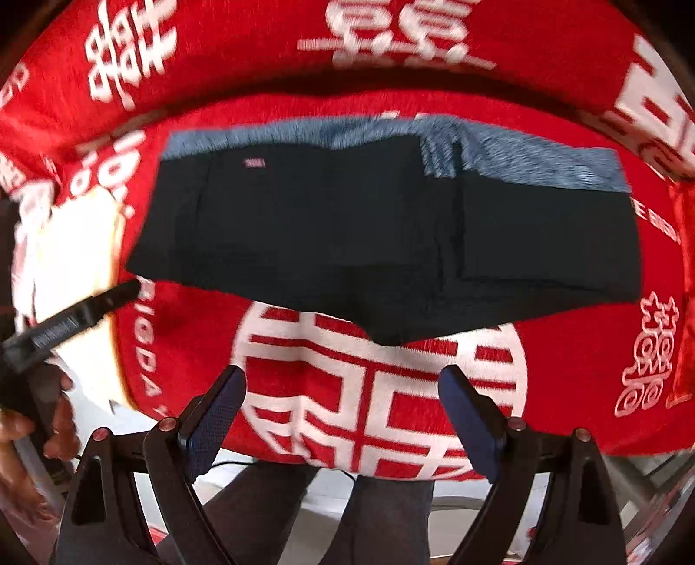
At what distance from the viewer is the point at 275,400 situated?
0.873ft

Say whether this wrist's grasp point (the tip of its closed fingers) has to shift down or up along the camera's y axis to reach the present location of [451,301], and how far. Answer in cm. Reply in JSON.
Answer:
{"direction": "up", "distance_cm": 3.2}

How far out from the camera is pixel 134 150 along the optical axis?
0.30 meters

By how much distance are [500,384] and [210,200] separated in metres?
0.35

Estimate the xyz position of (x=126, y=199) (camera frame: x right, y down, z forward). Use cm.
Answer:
(-32.4, -14.5, 28.5)

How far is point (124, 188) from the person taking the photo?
289mm

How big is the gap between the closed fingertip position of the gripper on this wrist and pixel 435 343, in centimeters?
12.3

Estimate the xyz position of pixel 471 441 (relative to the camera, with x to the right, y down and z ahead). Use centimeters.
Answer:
(4.7, 5.3, 7.8)

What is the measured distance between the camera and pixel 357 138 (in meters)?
0.23

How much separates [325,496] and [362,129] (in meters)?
1.05

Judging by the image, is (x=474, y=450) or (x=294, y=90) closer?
(x=474, y=450)

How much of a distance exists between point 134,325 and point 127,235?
126mm

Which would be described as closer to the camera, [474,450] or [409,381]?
[474,450]

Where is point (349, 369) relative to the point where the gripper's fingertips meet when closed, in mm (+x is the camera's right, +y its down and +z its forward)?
(7, 33, 119)

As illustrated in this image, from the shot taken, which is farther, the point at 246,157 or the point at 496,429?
the point at 246,157

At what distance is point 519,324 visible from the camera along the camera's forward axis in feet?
0.68

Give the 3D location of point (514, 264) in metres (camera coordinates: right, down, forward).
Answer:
(0.130, -0.023, 0.171)

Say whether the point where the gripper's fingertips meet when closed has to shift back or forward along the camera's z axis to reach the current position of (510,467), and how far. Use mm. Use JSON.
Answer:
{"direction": "back", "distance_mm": 77}

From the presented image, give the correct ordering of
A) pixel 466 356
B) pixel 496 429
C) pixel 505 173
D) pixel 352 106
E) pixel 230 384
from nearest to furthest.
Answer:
pixel 496 429 → pixel 230 384 → pixel 505 173 → pixel 466 356 → pixel 352 106

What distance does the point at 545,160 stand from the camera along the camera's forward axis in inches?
6.45

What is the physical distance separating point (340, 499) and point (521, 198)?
101.9cm

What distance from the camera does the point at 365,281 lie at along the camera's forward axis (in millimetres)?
225

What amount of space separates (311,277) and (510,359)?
0.654ft

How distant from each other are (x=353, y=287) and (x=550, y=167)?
8.43 inches

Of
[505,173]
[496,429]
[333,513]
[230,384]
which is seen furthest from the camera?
[333,513]

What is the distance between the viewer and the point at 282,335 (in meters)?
0.27

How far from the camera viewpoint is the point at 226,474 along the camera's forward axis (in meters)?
0.82
